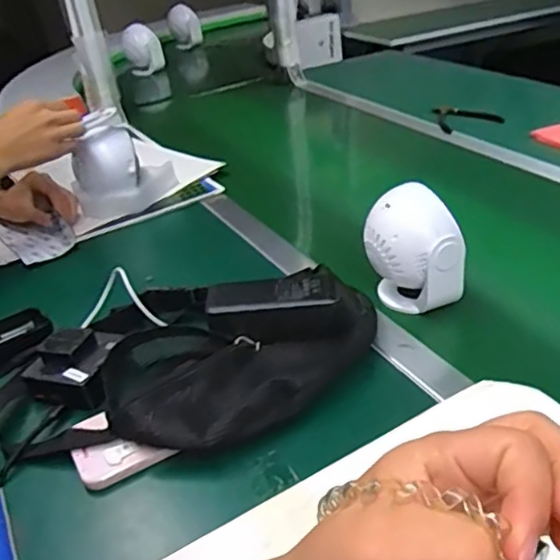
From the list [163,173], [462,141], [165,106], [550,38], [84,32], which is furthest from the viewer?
[550,38]

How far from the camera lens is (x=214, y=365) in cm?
56.3

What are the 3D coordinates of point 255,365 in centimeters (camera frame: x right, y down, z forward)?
(-2.1, 8.0, 56.4)

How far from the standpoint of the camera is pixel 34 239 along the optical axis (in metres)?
0.895

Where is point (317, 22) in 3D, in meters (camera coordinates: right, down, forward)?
(0.127, -0.815, 2.030)

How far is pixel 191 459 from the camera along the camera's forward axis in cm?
50.3

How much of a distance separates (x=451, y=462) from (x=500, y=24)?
89.64 inches

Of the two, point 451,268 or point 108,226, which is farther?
point 108,226

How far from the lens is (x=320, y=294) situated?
1.930ft

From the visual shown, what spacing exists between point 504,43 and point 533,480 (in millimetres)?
2234

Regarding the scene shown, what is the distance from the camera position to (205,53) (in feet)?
6.631

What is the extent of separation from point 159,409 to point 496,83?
1224mm

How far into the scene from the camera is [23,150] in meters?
0.803

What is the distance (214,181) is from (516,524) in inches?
34.62

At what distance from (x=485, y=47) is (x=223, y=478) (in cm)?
201.2

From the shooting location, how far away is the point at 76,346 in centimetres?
58.7

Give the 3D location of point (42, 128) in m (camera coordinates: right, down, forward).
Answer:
(-0.293, -0.186, 0.803)

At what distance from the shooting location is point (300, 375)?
517 millimetres

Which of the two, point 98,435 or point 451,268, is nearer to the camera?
point 98,435

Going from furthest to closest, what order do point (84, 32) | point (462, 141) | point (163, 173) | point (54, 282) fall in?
point (84, 32), point (462, 141), point (163, 173), point (54, 282)

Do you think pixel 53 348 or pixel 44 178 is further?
pixel 44 178

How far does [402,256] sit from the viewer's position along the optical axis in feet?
1.983

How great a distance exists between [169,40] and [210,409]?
191.6cm
